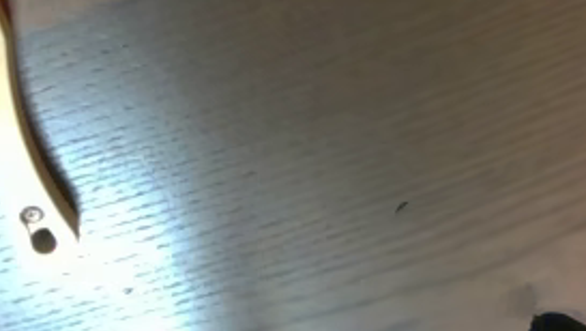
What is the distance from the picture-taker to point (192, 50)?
25.9 cm

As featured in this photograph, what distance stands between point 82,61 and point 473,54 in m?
0.15

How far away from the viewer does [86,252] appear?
287 mm

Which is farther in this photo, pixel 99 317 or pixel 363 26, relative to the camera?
pixel 99 317

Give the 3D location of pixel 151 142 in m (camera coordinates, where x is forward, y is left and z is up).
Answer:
(0.272, 0.057, 0.009)

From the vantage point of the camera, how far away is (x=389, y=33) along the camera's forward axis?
0.28m

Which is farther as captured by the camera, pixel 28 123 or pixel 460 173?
pixel 460 173

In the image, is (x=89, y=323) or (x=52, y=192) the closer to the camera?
(x=52, y=192)

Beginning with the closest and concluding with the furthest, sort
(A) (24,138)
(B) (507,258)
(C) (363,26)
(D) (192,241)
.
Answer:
(A) (24,138) → (C) (363,26) → (D) (192,241) → (B) (507,258)

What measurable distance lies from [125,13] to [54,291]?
0.12 m

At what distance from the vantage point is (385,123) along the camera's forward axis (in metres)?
0.29

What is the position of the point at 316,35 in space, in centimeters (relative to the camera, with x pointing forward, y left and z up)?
(26.9, -0.8, 5.0)

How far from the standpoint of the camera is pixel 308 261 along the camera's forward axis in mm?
315

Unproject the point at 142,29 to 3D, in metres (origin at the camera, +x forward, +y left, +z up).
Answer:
(0.251, 0.056, 0.051)

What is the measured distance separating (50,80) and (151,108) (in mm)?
40

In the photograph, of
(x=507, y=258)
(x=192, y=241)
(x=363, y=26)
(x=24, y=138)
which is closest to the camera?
(x=24, y=138)

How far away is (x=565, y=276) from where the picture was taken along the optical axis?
0.35 metres

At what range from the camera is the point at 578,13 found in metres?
0.29

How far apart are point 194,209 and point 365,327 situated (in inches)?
4.14

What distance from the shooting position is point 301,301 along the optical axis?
1.061ft

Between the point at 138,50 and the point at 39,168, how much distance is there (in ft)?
0.19

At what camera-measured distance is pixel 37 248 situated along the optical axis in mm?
264

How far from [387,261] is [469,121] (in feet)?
0.23
